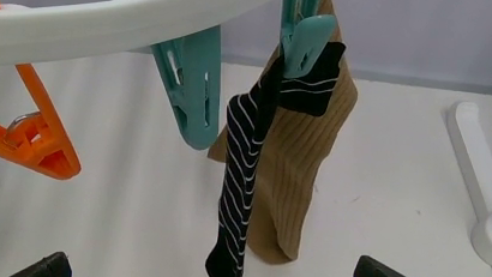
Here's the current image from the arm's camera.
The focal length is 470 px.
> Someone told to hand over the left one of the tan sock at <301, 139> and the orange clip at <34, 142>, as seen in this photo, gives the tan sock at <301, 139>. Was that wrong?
yes
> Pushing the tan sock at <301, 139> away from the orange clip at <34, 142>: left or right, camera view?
right
